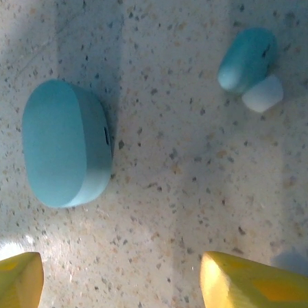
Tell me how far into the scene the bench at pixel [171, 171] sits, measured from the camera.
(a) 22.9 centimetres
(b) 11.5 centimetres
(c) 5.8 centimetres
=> b
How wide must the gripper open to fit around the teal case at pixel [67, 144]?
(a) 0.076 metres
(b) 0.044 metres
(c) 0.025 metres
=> b
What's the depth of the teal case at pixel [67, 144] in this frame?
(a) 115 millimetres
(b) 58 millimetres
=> a
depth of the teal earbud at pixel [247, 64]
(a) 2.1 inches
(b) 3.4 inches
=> b
